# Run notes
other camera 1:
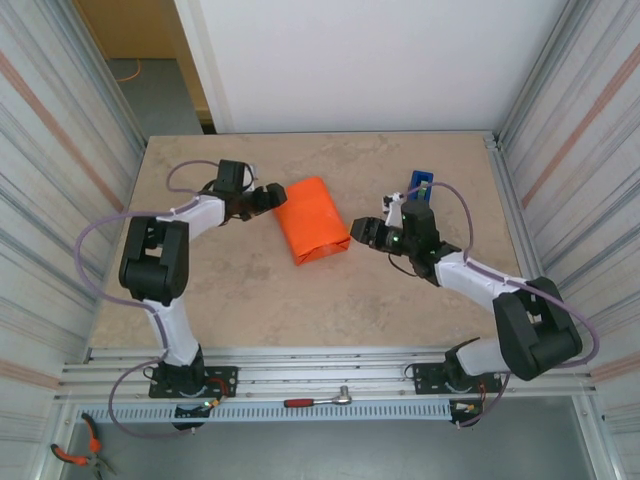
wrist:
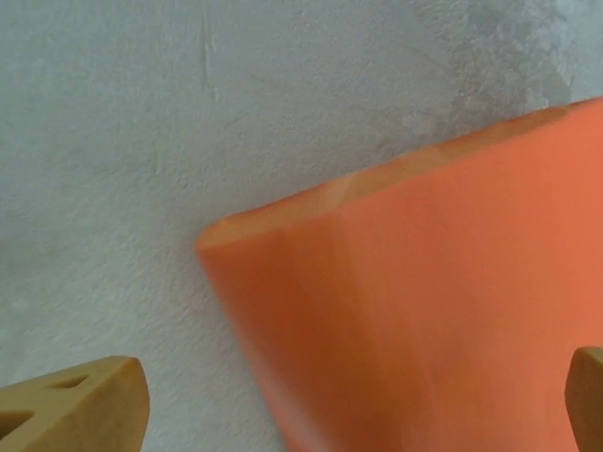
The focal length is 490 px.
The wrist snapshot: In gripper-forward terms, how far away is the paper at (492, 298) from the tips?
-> 1.5 centimetres
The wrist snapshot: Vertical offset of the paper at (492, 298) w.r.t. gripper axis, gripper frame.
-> 0.6 centimetres up
